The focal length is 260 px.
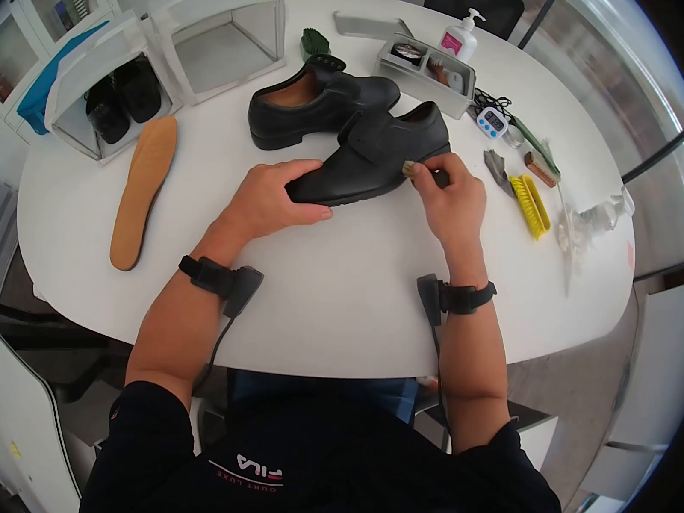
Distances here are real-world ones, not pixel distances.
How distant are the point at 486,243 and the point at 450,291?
15.5cm

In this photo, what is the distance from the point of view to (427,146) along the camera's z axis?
1.127 feet

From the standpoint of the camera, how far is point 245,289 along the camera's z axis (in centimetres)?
31.6

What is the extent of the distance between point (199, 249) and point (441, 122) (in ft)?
1.309

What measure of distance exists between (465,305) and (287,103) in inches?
16.02

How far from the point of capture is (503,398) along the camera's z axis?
27.7cm

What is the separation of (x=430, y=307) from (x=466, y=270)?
0.256 feet

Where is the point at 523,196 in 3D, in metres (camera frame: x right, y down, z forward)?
(0.367, -0.115, 0.424)

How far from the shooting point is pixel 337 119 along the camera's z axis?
390 mm

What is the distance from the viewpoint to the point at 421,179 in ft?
0.981

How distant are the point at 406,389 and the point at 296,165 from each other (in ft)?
1.453

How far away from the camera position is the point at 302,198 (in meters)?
0.315

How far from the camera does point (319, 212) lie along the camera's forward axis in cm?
31.9

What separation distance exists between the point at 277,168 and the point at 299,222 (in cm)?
7.2

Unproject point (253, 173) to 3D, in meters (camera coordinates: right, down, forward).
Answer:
(-0.111, -0.105, 0.306)

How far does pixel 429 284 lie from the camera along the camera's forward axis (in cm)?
33.3

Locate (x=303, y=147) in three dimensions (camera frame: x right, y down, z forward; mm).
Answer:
(-61, -177, 400)

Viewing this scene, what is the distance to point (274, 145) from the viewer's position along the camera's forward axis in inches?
15.18
